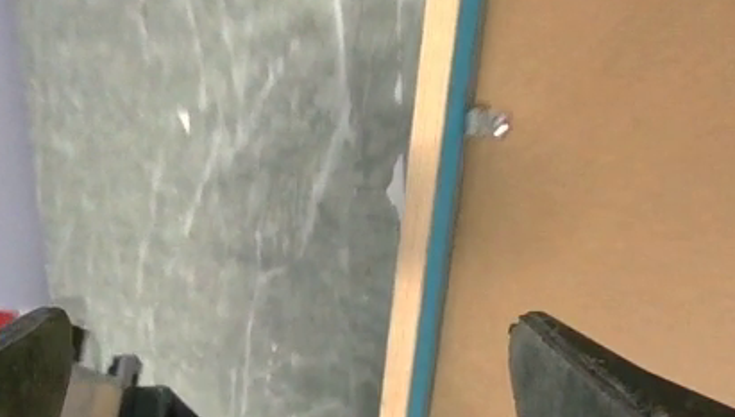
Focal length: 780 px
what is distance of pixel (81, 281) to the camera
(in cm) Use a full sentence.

The distance between the lens and pixel (81, 281) is 62.9 centimetres.

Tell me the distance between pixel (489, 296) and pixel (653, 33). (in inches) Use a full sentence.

The 3D distance between pixel (489, 296) and pixel (653, 33) comes to 4.0 inches.

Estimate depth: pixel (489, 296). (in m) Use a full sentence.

In this image, the depth of pixel (489, 296) is roughly 0.268 metres.

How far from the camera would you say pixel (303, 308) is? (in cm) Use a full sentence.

From the lens, pixel (303, 308) is about 36.9 centimetres away.

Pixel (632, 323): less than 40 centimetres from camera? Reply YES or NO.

YES

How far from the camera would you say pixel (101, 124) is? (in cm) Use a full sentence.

Measured from the camera, pixel (101, 124) is 53.6 centimetres away.

